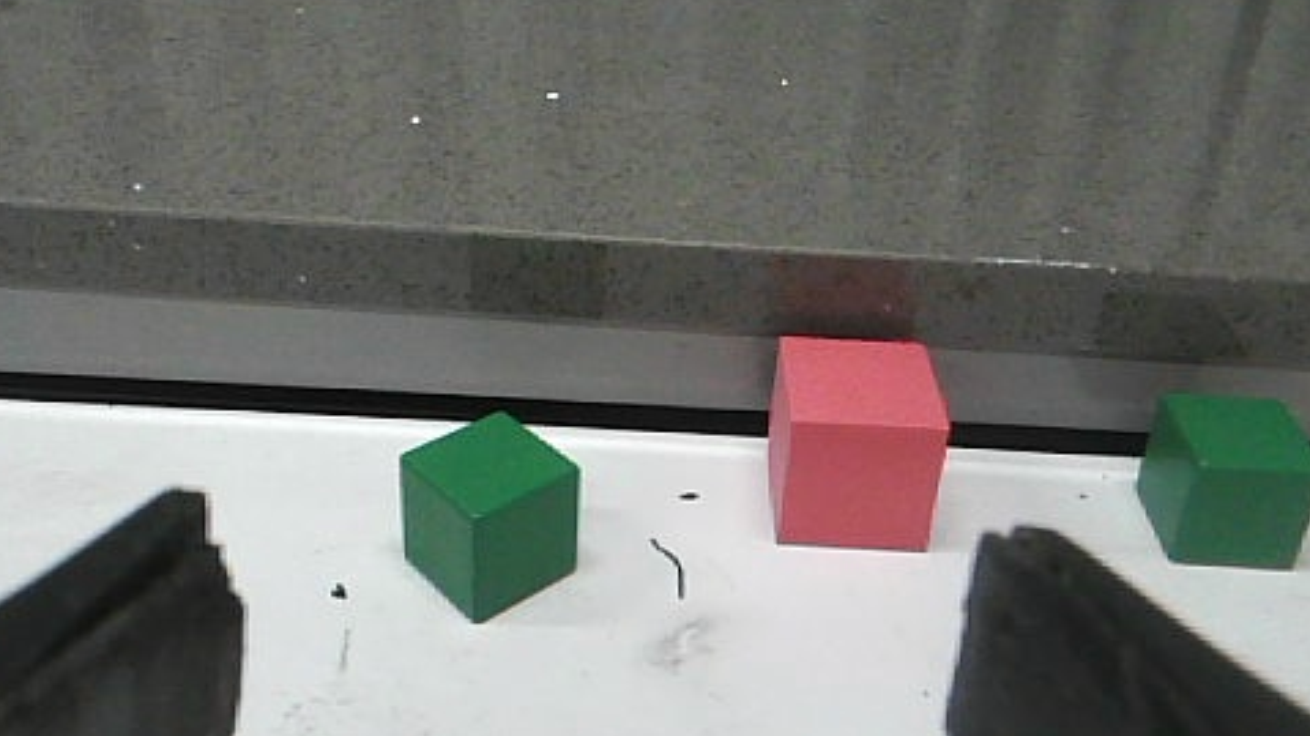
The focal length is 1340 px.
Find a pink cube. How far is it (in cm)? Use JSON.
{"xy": [860, 417], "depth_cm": 50.0}
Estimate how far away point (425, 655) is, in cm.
46.8
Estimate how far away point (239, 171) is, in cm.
57.9
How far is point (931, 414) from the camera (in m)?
0.50
